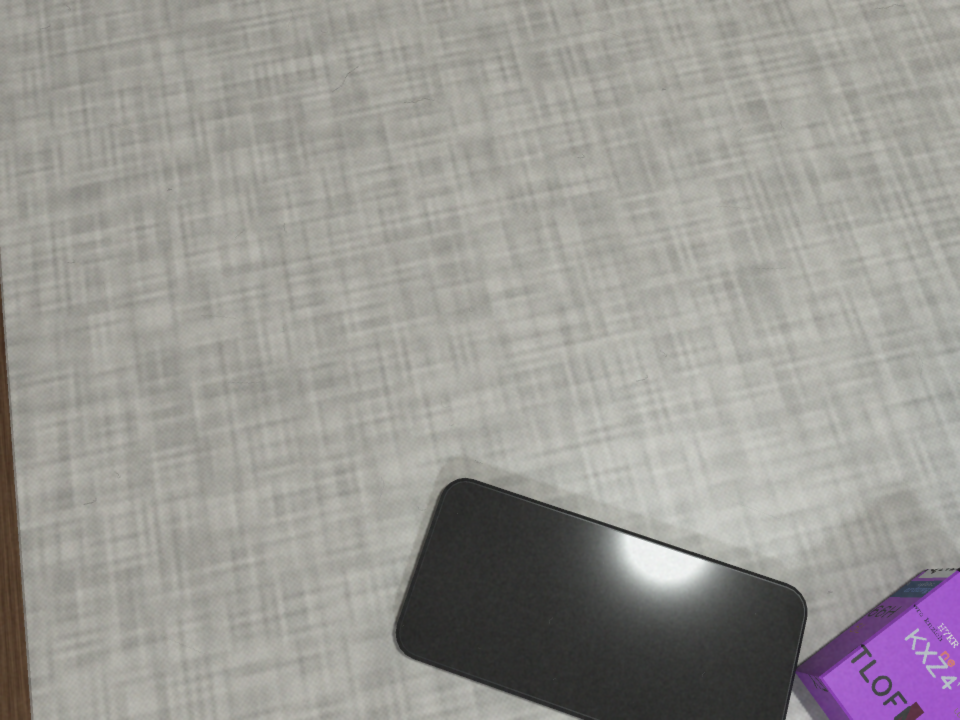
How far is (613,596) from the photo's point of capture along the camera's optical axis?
314 millimetres

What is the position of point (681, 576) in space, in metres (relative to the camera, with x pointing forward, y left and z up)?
(0.316, -0.078, -0.084)

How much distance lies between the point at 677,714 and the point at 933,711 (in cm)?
8.8

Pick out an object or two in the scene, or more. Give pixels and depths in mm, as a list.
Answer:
- phone (596, 615): 312 mm

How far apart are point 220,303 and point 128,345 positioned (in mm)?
43

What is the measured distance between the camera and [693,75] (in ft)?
1.269

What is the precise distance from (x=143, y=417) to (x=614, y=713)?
224 millimetres

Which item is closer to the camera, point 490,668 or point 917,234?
point 490,668

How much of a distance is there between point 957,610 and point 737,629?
0.078 m

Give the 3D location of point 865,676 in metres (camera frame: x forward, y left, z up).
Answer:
(0.290, -0.137, -0.113)

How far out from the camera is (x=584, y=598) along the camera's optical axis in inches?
12.37

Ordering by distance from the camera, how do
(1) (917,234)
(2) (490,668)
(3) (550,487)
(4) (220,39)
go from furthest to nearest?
(4) (220,39) → (1) (917,234) → (3) (550,487) → (2) (490,668)

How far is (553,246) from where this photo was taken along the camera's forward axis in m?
0.363

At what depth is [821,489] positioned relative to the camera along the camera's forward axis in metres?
0.333

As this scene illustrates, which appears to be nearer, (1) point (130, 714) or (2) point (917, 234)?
(1) point (130, 714)

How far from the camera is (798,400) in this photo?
34.4 cm

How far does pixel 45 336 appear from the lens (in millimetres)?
353

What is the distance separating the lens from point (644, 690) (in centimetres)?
30.5
